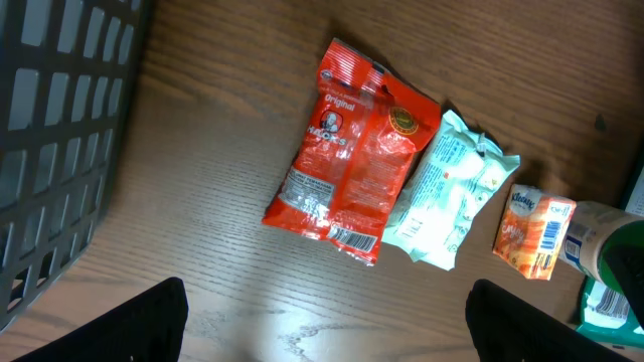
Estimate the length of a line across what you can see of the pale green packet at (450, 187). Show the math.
Physical size ≈ 12.6 cm
Endpoints: (408, 252), (483, 136)
Size in the image = √((483 - 408)² + (252 - 136)²) = 138 px
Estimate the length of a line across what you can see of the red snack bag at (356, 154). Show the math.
Physical size ≈ 14.9 cm
Endpoints: (324, 238), (388, 72)
Size in the image = √((388 - 324)² + (238 - 72)²) = 178 px
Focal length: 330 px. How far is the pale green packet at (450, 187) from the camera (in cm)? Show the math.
Distance = focal length × physical size / size in the image = 330 × 12.6 / 138 = 30.1 cm
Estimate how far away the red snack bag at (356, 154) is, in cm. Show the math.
Distance = focal length × physical size / size in the image = 330 × 14.9 / 178 = 27.6 cm
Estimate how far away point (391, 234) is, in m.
0.303
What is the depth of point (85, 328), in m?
0.064
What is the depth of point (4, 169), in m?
0.137
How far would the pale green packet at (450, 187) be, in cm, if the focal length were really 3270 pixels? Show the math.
Distance = focal length × physical size / size in the image = 3270 × 12.6 / 138 = 298.6 cm
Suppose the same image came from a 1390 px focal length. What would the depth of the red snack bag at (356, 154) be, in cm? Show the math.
Distance = focal length × physical size / size in the image = 1390 × 14.9 / 178 = 116.4 cm
